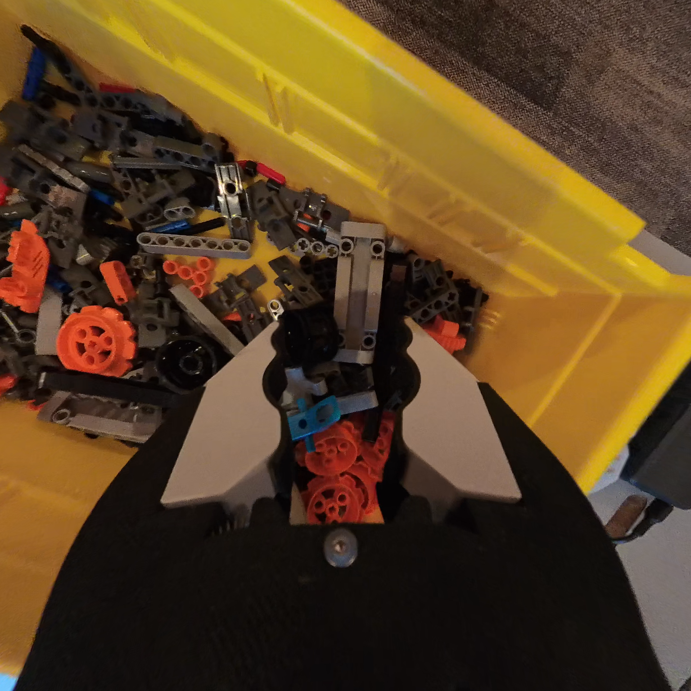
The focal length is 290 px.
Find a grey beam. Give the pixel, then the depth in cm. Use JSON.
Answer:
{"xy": [358, 299], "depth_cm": 15.2}

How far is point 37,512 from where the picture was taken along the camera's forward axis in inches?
5.17

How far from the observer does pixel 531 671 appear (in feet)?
0.125

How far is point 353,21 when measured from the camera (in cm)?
6.3

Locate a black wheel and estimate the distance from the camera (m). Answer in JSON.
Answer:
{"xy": [308, 338], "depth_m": 0.142}

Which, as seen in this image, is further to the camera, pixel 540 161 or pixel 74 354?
pixel 74 354

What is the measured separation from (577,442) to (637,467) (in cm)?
15.6

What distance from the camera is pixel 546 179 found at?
0.237 feet

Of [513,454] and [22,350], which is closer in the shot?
[513,454]

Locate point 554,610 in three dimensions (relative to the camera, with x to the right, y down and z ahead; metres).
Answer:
(0.031, 0.039, 0.043)

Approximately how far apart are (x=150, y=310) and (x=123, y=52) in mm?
104

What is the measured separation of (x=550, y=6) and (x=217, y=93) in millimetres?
1157

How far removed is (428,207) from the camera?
11.2 centimetres

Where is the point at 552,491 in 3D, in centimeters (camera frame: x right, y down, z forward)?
(4.5, 3.1, 6.2)

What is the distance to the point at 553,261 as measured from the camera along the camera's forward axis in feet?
0.344

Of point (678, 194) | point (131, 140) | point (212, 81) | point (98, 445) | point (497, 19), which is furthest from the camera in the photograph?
point (678, 194)

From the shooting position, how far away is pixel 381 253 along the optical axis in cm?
14.7

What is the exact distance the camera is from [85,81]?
0.139 m

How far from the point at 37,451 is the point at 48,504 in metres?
0.034

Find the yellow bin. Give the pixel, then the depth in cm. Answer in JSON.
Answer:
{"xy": [430, 142], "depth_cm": 8.0}

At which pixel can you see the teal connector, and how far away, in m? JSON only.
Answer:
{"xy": [316, 415], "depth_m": 0.149}
